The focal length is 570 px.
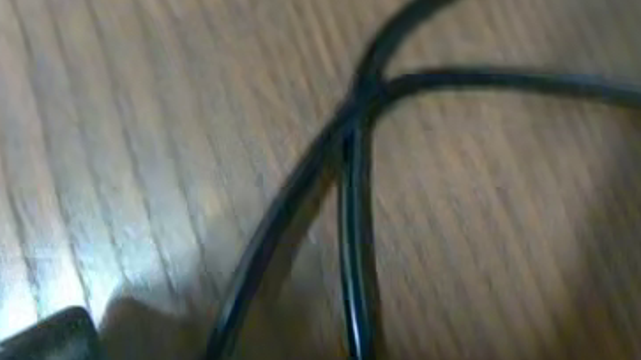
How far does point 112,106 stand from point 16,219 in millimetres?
26

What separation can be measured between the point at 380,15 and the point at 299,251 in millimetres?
49

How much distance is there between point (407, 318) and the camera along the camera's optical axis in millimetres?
104

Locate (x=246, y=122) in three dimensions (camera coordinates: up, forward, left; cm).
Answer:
(1.1, 11.0, 1.4)

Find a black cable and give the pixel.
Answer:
[361, 202]

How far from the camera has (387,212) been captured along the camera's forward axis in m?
0.106

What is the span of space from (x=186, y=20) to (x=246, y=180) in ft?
0.111

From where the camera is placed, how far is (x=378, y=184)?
0.352 feet

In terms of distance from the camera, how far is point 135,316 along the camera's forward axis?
0.346 ft

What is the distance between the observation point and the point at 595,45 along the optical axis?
110mm

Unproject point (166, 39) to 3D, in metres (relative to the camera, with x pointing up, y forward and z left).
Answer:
(0.027, 0.113, 0.029)

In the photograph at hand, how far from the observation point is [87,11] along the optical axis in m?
0.114

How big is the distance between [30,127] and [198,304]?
0.150 feet

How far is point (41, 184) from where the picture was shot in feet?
0.359

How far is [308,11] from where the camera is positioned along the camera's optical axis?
4.43 inches
